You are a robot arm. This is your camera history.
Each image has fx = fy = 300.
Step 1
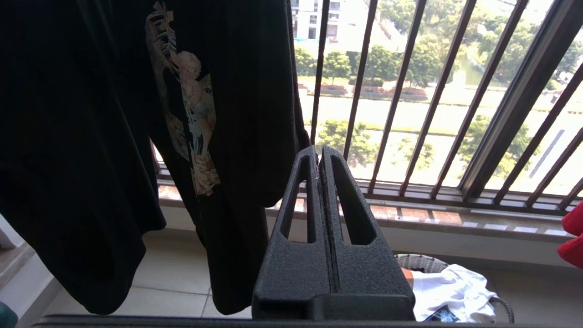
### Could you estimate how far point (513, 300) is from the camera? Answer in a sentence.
The picture puts point (513, 300) at a depth of 1.24 m.

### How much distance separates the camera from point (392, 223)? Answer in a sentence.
From the lens, point (392, 223) is about 1.25 m away.

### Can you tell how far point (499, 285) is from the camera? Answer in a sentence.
Relative to the camera, point (499, 285) sits at a depth of 1.29 m.

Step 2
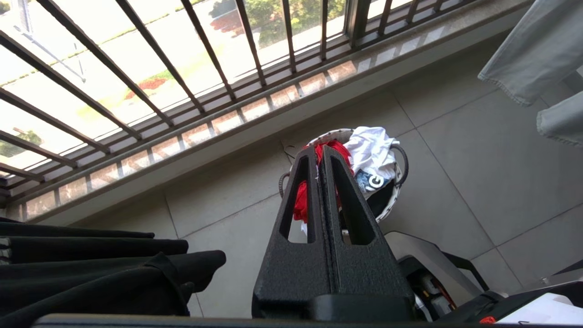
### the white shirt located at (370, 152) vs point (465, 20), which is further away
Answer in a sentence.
Comparing point (465, 20) and the white shirt located at (370, 152), the more distant object is point (465, 20).

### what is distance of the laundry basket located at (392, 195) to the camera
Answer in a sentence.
Measured from the camera, the laundry basket located at (392, 195) is 0.99 m away.

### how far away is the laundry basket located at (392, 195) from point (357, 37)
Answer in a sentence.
As the crow flies, point (357, 37) to the laundry basket located at (392, 195) is 0.71 m.

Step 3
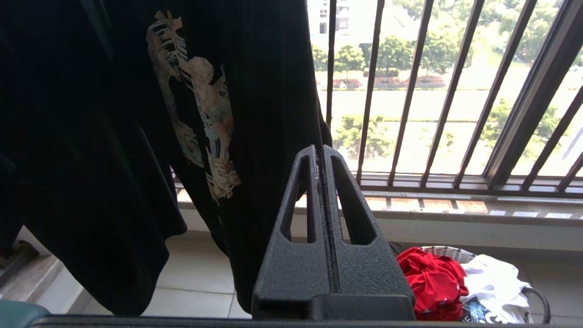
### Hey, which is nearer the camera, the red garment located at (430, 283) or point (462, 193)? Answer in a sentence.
Of the red garment located at (430, 283) and point (462, 193), the camera is closer to the red garment located at (430, 283).

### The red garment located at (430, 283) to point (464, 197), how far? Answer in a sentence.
The red garment located at (430, 283) and point (464, 197) are 0.63 m apart.

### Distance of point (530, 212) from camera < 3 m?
yes

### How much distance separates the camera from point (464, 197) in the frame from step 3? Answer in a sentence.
The z-distance from the camera to point (464, 197) in the frame from step 3 is 1.26 m.

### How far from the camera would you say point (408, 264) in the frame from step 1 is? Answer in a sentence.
Along the camera's viewing axis, point (408, 264) in the frame from step 1 is 1.01 m out.

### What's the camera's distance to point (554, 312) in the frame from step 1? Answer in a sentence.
The estimated depth of point (554, 312) in the frame from step 1 from the camera is 1.21 m.

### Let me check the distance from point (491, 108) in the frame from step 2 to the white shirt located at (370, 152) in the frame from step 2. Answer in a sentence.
The 3D distance between point (491, 108) in the frame from step 2 and the white shirt located at (370, 152) in the frame from step 2 comes to 0.82 m.

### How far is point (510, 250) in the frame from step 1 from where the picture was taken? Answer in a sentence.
The depth of point (510, 250) in the frame from step 1 is 1.30 m.

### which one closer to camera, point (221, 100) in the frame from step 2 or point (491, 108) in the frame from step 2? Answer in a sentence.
Comparing how far point (221, 100) in the frame from step 2 and point (491, 108) in the frame from step 2 are from the camera, the nearer is point (221, 100) in the frame from step 2.

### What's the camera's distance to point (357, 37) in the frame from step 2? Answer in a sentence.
The z-distance from the camera to point (357, 37) in the frame from step 2 is 1.26 m.

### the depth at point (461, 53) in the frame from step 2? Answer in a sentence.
From the lens, point (461, 53) in the frame from step 2 is about 1.53 m away.

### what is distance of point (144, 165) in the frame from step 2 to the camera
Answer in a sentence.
The camera is separated from point (144, 165) in the frame from step 2 by 1.20 m.

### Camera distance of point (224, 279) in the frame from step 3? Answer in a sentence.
As far as I can tell, point (224, 279) in the frame from step 3 is 1.36 m from the camera.

